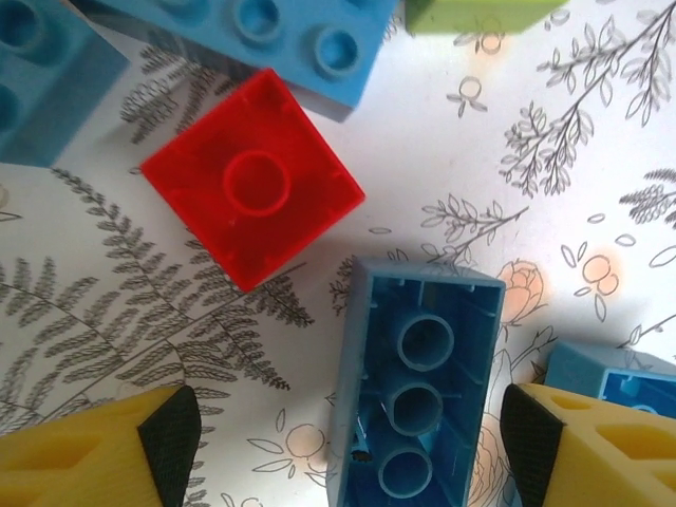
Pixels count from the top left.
* **more distant of the point at (141, 443) / the point at (409, 432):** The point at (409, 432).
* **measured depth of the overturned blue brick seen at (417, 391):** 10.1 centimeters.
* **greater camera distance (the red one-stud brick, the point at (431, 171)):** The point at (431, 171).
* **distance from camera to the point at (504, 133):** 11.0 centimeters.
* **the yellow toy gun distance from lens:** Yellow toy gun not found.
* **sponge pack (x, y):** No sponge pack visible.
